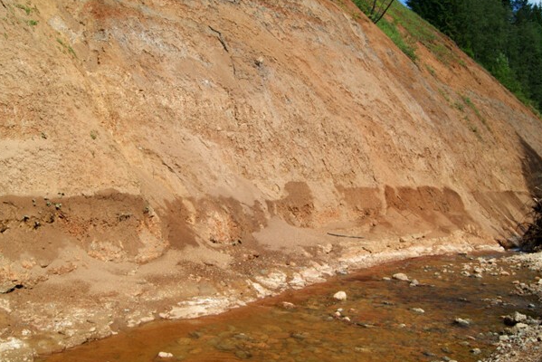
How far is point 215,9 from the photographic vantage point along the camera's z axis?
46.5ft

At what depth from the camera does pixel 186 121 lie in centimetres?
1160

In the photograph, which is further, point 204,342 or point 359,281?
point 359,281

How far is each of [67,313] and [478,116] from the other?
76.0 feet

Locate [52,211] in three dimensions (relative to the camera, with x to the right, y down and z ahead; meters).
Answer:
(-3.36, 0.47, 7.87)

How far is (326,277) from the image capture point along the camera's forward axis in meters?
10.7

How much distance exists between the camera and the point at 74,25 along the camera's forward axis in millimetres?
11163

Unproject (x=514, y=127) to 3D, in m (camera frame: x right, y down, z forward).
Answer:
(13.89, -3.07, 28.24)

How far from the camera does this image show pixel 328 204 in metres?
13.3

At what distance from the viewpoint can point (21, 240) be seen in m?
7.34

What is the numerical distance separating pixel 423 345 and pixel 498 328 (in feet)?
5.30

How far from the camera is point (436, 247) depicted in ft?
48.5

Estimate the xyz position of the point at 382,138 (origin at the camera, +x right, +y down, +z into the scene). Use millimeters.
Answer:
(3695, -1427, 16562)

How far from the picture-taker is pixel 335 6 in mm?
19687

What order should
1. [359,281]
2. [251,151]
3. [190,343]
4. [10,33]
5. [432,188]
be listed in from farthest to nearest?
[432,188] → [251,151] → [359,281] → [10,33] → [190,343]

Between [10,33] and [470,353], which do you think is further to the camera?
[10,33]

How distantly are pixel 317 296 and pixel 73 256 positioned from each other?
167 inches

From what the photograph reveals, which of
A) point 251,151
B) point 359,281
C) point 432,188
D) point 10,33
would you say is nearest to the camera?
point 10,33

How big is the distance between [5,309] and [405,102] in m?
16.0

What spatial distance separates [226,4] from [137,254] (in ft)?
29.1

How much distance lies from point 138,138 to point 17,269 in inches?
162

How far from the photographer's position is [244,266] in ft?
32.0

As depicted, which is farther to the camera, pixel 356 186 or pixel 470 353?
pixel 356 186
